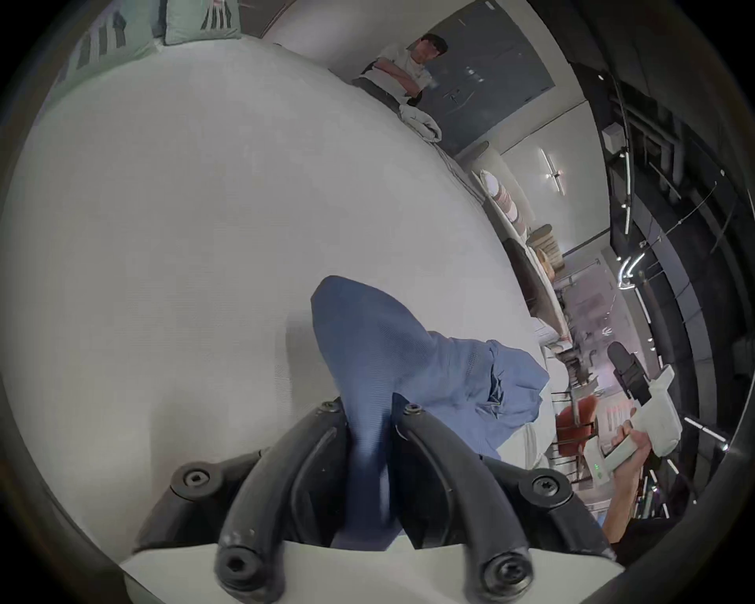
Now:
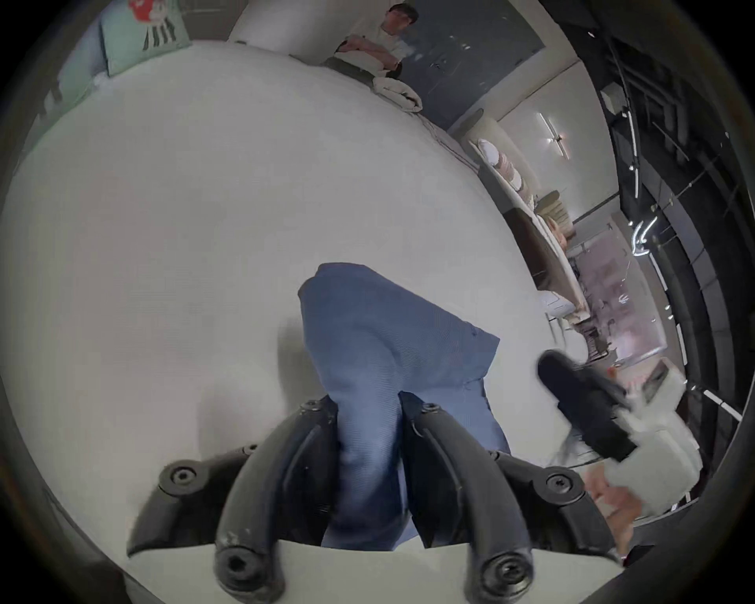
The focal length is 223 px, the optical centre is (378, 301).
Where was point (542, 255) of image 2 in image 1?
[532, 284]
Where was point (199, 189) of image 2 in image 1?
[303, 177]
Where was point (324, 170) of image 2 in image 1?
[386, 187]
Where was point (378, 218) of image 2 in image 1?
[424, 233]
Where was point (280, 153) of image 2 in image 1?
[354, 166]
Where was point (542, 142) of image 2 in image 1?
[541, 178]
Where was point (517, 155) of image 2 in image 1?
[516, 187]
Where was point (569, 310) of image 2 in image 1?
[553, 339]
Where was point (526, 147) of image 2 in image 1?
[525, 181]
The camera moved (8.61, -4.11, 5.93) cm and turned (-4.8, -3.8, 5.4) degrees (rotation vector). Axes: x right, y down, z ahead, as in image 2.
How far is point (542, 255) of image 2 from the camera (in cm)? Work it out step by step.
In image 1: (532, 284)
Lens distortion: too large to triangulate
Depth by eye ≈ 134.1 cm
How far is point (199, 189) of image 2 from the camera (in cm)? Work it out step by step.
In image 1: (303, 177)
Lens distortion: too large to triangulate
Depth by eye ≈ 14.8 cm
